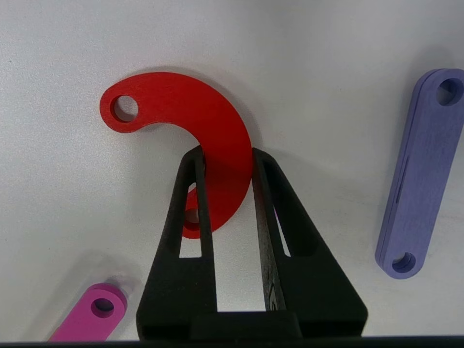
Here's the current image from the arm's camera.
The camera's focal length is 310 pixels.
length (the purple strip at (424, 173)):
0.09 metres.
